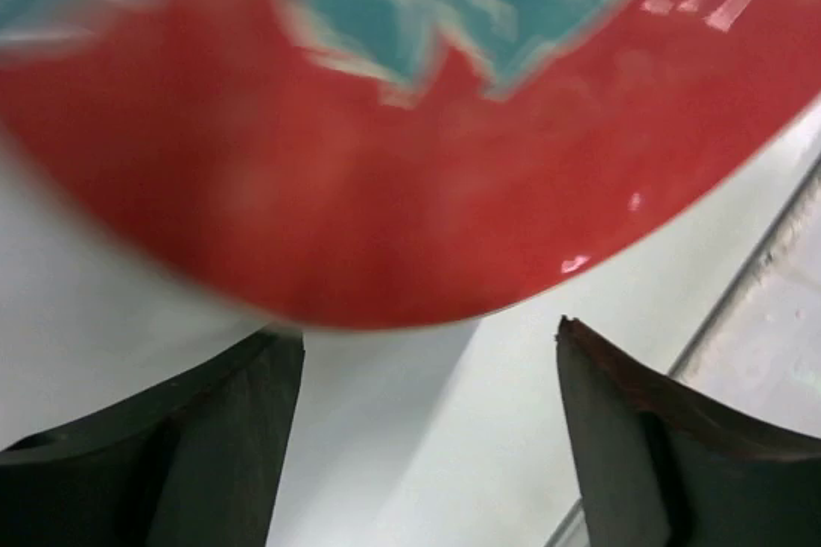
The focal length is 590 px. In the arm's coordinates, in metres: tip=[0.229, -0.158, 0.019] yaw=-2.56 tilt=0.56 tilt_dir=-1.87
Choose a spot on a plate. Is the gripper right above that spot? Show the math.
Plate: at (394, 115)
Where the gripper would land: (401, 298)
Error right in the image ≈ 0.000 m
Error up in the image ≈ 0.053 m
Image right, in the arm's axes = (cos(yaw), sin(yaw)) = (cos(-2.56), sin(-2.56)) = (-0.836, -0.549)
Image up, in the arm's axes = (-sin(yaw), cos(yaw)) = (0.549, -0.836)
Move = error right × image right + error up × image up = 0.000 × (-0.836, -0.549) + 0.053 × (0.549, -0.836) = (0.029, -0.044) m
Goal = tip + move = (0.229, -0.158) + (0.029, -0.044) = (0.258, -0.202) m
Length of the move = √(0.029² + (-0.044)²) = 0.053 m
Lined up (within 0.02 m)? 0.053 ≥ 0.02, so no
